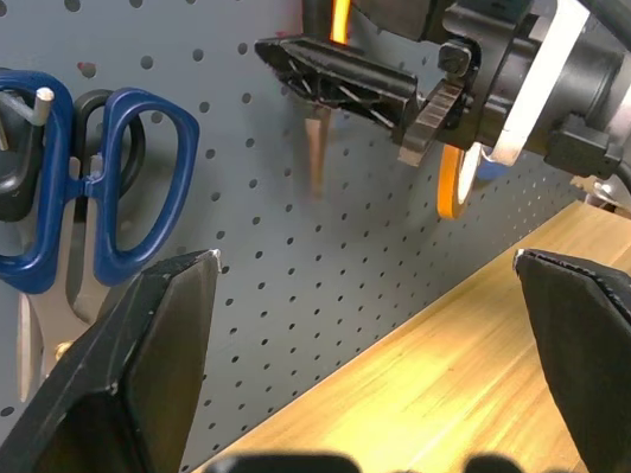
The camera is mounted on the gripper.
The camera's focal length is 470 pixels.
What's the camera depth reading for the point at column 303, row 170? approximately 28.3 cm
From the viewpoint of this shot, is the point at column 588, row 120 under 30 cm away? yes
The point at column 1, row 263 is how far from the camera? approximately 16.1 cm
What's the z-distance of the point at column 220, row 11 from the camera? approximately 21.2 cm
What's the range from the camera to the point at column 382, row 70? approximately 19.4 cm
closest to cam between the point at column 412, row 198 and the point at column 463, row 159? the point at column 463, row 159
